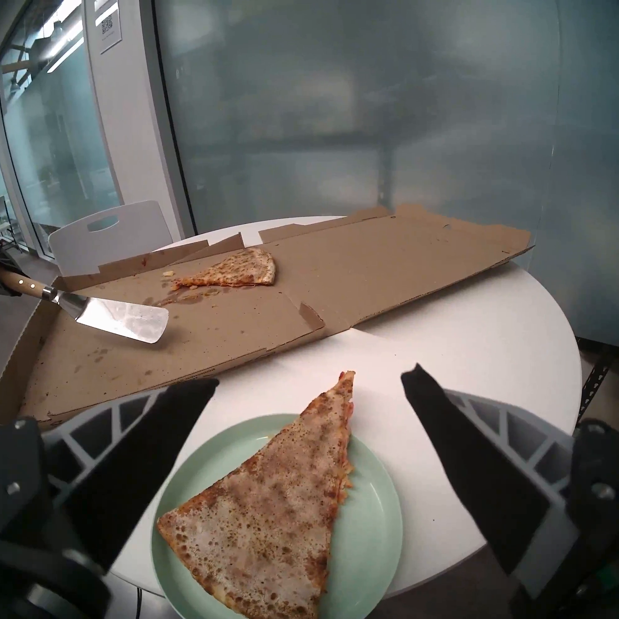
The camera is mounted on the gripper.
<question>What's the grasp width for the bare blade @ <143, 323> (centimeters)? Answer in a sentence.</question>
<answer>For the bare blade @ <143, 323>, the width is 4.8 cm.</answer>
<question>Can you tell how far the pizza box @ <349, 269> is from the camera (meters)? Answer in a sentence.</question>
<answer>In camera coordinates, the pizza box @ <349, 269> has a depth of 0.582 m.</answer>
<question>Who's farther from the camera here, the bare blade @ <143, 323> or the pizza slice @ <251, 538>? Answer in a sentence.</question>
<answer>Of the two, the bare blade @ <143, 323> and the pizza slice @ <251, 538>, the farther is the bare blade.</answer>
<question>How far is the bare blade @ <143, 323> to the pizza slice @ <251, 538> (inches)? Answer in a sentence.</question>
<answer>The estimated distance from the pizza slice @ <251, 538> to the bare blade @ <143, 323> is 12.7 in.</answer>
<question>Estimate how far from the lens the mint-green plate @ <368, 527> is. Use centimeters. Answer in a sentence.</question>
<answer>The mint-green plate @ <368, 527> appears at a camera distance of 20.2 cm.</answer>
